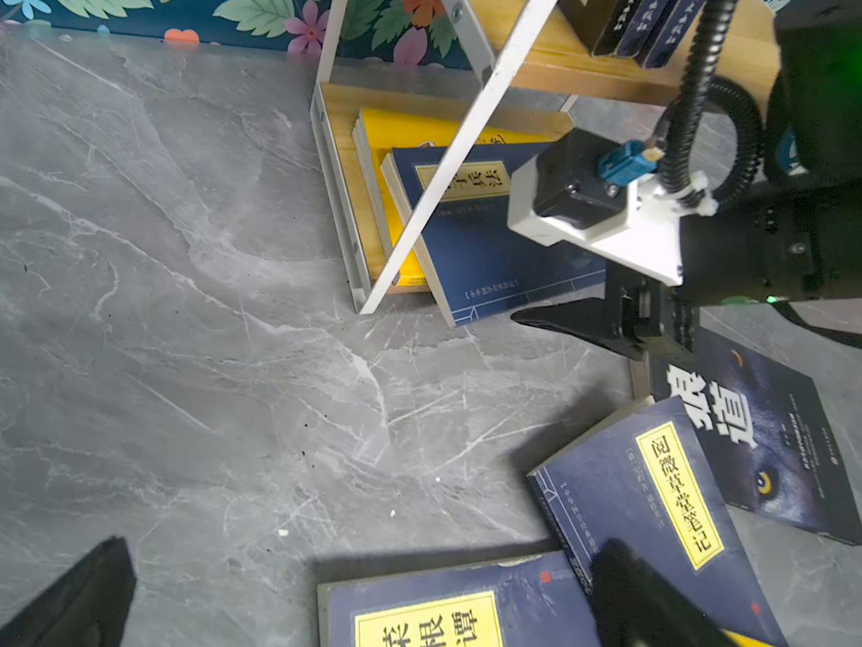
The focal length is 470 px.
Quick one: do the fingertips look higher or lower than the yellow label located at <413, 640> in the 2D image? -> higher
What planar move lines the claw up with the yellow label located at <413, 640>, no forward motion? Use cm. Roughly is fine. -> right 2cm and down 18cm
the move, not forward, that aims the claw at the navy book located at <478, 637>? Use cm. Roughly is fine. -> right 6cm and down 20cm
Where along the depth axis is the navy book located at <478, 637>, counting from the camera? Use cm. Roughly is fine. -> approximately 27cm
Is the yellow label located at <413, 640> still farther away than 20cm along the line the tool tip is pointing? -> no
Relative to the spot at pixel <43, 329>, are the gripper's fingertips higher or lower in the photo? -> lower
